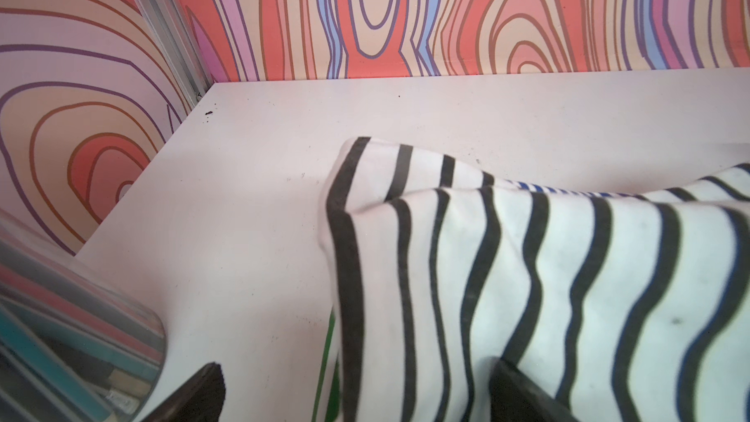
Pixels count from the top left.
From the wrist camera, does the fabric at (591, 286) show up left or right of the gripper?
right
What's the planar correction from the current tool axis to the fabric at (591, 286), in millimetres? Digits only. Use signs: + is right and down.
(75, -32)
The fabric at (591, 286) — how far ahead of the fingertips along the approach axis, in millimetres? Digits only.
7
